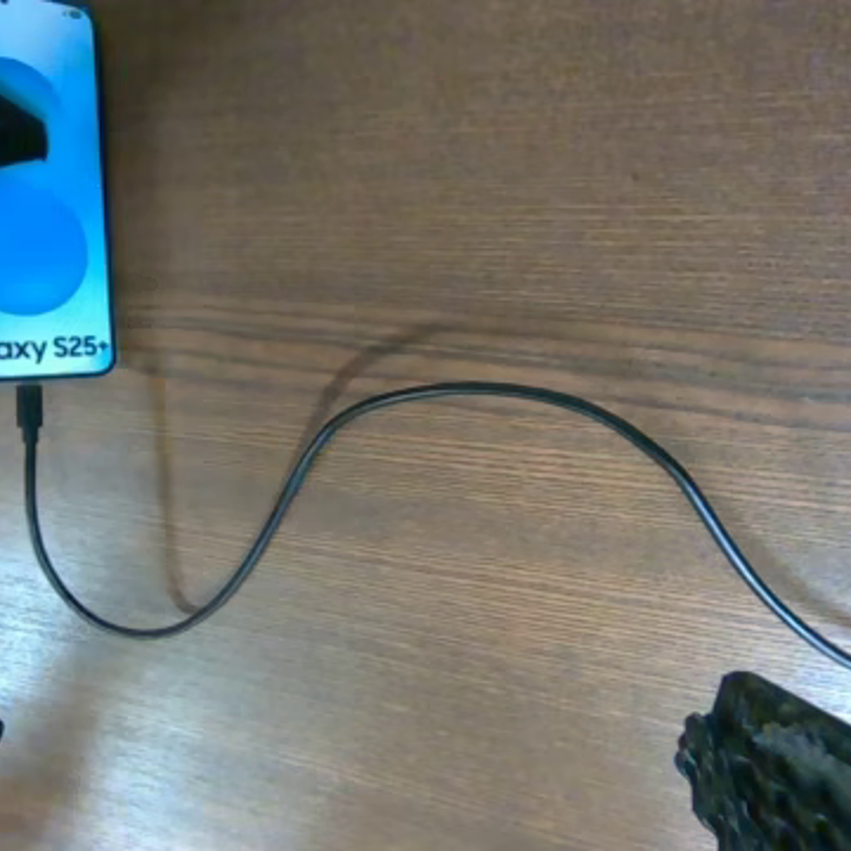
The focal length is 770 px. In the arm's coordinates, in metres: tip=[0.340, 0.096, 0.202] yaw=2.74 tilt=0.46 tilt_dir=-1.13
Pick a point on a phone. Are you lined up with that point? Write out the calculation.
Phone: at (10, 221)
Where the gripper would land: (545, 450)
Error right in the picture ≈ -0.219 m
Error up in the picture ≈ 0.088 m
Picture right, in the arm's axes = (cos(yaw), sin(yaw)) = (cos(2.74), sin(2.74)) = (-0.920, 0.391)
Picture up, in the arm's axes = (-sin(yaw), cos(yaw)) = (-0.391, -0.920)
Move = error right * picture right + error up * picture up = -0.219 * (-0.920, 0.391) + 0.088 * (-0.391, -0.920) = (0.167, -0.167) m
Goal = tip + move = (0.340, 0.096) + (0.167, -0.167) = (0.507, -0.071) m
Distance to move = sqrt(0.167^2 + (-0.167)^2) = 0.236 m
Lined up (within 0.02 m)? 0.236 >= 0.02, so no
